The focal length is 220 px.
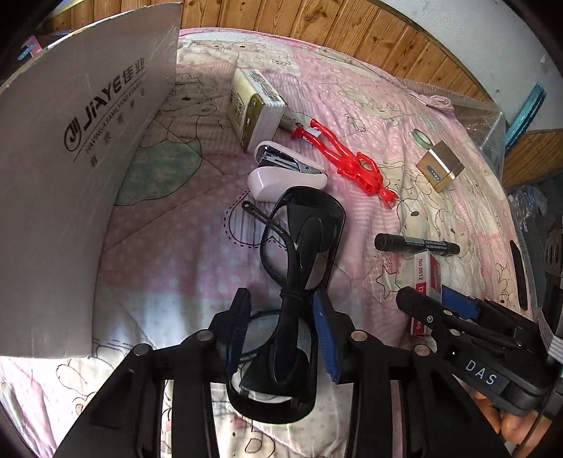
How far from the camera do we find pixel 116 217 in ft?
0.41

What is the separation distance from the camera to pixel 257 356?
9.5 cm

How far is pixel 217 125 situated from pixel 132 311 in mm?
177

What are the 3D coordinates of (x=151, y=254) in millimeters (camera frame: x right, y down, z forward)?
(-83, 10, 121)

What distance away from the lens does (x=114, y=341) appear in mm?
91

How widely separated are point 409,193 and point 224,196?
0.663ft

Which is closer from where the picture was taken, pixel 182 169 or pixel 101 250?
pixel 101 250

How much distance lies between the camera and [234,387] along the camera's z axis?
0.09 metres

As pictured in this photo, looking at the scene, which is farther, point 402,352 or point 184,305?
point 184,305

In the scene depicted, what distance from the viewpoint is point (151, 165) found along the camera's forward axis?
14.8cm

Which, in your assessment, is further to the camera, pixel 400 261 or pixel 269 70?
pixel 269 70

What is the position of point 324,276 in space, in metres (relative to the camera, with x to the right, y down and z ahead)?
(0.030, 0.026, 0.144)

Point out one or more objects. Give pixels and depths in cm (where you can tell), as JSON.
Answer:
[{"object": "staple box", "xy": [428, 271], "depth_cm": 14.3}, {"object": "open cardboard box", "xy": [70, 176]}]

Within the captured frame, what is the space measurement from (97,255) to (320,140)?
0.691 ft

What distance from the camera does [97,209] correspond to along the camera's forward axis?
0.10 metres

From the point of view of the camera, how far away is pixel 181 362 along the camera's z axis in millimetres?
61

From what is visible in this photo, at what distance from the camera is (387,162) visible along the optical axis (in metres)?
0.23

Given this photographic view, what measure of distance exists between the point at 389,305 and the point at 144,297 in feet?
0.57
